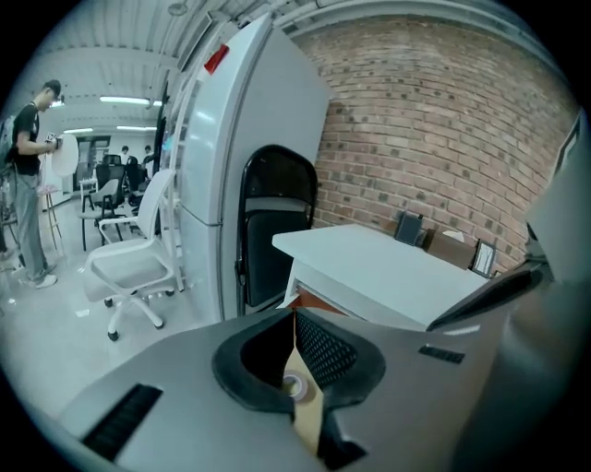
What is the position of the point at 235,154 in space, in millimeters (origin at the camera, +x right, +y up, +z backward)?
(-175, 253, -365)

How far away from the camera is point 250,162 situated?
38.6 centimetres

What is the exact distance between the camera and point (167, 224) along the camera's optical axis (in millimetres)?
734

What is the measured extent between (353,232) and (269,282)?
387 millimetres

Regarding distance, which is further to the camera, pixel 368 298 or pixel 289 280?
pixel 289 280

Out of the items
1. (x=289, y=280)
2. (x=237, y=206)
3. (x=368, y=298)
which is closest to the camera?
(x=368, y=298)

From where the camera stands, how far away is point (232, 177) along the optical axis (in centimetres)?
39.0

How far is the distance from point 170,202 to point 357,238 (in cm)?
98.4

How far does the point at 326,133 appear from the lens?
690mm

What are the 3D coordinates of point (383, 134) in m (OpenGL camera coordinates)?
(0.450, 0.514, -0.517)

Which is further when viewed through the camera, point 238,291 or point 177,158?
point 177,158

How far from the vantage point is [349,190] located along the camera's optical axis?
68.6 centimetres

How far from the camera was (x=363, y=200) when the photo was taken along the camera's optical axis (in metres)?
0.652

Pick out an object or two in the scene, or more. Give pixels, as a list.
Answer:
- tape roll (293, 388)

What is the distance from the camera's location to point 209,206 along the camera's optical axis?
374mm

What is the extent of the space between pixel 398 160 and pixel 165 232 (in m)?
1.441

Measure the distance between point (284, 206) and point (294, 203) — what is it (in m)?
0.062

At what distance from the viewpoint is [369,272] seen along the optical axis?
20.4cm
